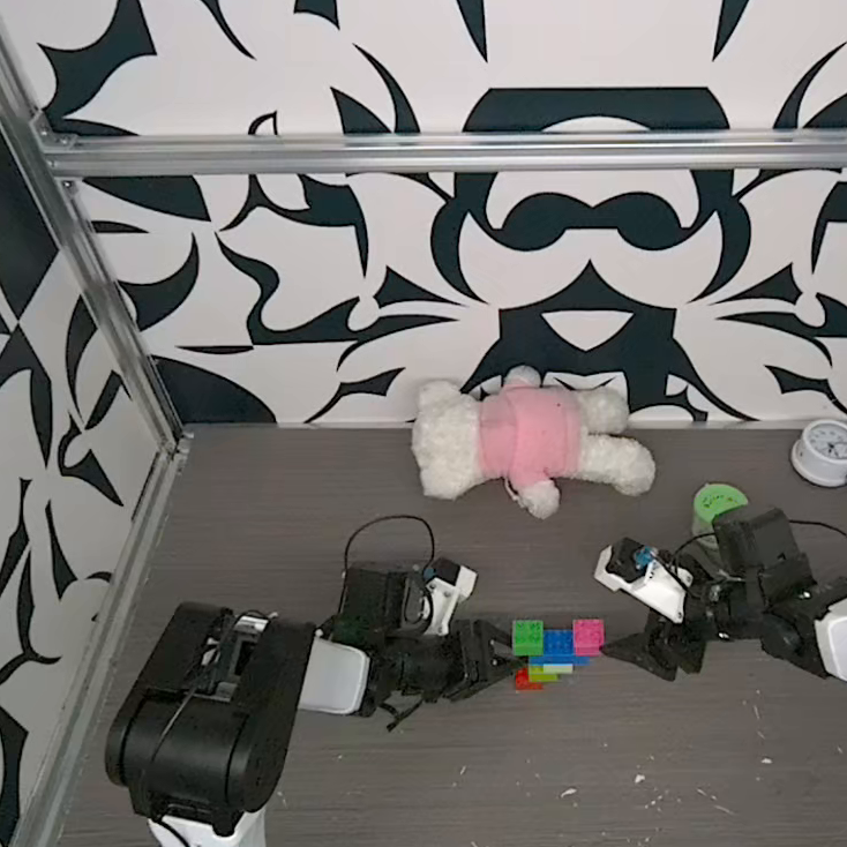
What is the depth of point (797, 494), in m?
1.180
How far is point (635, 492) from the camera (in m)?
1.148
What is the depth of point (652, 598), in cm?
81.1
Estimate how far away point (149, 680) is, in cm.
55.2
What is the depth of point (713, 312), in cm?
113.6
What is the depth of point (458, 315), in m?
1.143
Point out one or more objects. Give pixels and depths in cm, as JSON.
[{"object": "white alarm clock", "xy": [830, 451], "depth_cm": 116.0}, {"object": "white teddy bear pink shirt", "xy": [529, 433], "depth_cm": 109.5}]
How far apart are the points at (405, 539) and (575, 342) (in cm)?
45.2
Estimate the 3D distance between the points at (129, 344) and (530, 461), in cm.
53.9
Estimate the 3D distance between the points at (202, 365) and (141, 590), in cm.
32.0
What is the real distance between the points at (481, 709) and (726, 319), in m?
0.594
